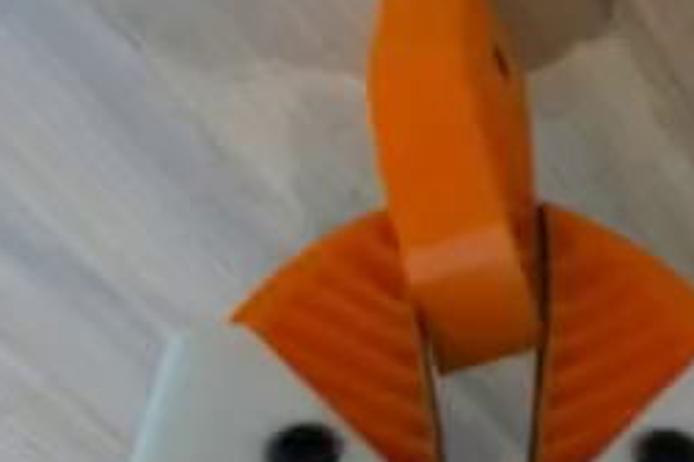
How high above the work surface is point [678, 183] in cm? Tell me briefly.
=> Its height is 0.0 centimetres.
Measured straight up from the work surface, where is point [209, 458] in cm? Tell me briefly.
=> It's 13.6 centimetres up.
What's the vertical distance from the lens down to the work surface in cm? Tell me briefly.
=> It's 21.7 centimetres up.
